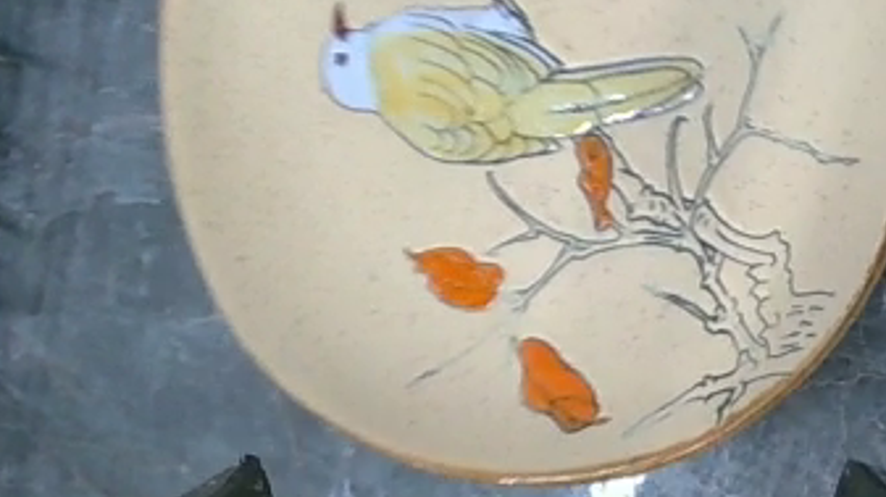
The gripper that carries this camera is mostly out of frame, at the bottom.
fingertips—the plate located at (550,11) distance (cm)?
Answer: 13.0 centimeters
